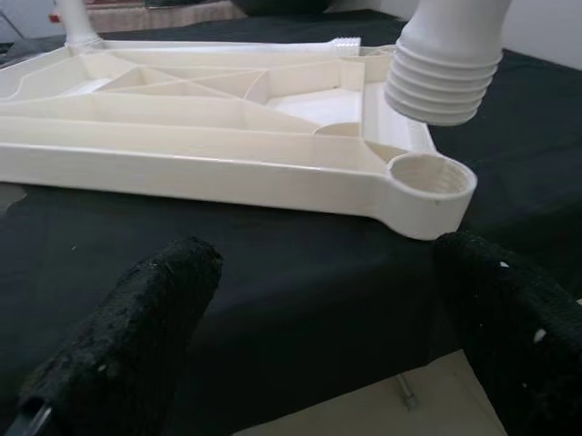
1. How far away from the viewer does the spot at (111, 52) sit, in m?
0.465 metres
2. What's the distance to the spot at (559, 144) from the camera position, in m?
0.314 metres
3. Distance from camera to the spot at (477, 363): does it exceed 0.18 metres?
no
